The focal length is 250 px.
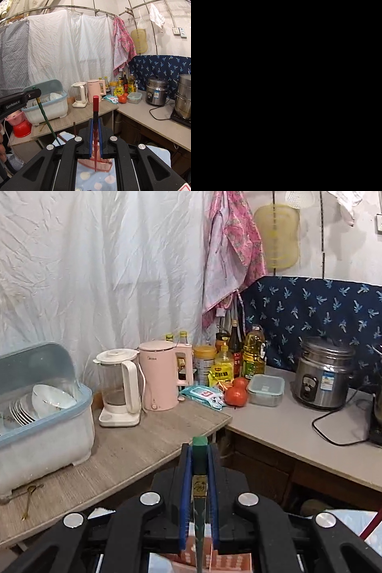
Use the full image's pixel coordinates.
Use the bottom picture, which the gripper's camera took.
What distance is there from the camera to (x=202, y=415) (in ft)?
2.876

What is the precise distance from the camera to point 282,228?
1.130 metres

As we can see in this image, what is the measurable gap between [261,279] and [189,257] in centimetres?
42.6

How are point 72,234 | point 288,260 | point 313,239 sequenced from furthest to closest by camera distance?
point 288,260, point 313,239, point 72,234

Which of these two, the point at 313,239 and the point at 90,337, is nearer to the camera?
the point at 90,337

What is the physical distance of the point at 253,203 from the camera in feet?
3.889

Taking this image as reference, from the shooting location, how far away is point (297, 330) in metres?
1.206

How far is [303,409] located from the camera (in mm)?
948

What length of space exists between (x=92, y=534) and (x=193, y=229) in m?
1.222

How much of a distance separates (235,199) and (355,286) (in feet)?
2.532

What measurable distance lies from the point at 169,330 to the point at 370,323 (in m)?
0.937

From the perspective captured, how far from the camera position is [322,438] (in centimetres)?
76.0

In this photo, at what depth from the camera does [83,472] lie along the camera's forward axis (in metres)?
0.596

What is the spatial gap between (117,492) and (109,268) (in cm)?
73.4

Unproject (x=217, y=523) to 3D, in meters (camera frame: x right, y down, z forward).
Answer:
(0.008, 0.045, 0.069)

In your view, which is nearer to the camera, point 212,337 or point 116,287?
point 116,287

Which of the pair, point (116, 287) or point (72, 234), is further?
point (116, 287)

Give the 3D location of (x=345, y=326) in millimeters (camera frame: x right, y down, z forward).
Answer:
(725, -265, 1000)

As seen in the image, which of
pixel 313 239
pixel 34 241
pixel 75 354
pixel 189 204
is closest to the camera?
pixel 34 241

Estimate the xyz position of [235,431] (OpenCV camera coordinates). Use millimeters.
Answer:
(156, 170, 851)

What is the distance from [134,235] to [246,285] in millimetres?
687

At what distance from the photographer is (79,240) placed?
0.656 meters

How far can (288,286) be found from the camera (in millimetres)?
1148
